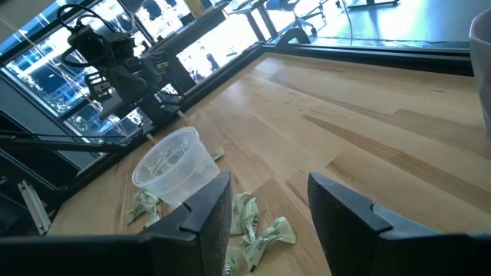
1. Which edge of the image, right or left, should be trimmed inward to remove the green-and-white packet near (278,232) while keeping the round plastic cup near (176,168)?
Right.
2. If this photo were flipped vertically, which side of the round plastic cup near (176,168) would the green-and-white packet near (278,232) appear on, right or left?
Right.
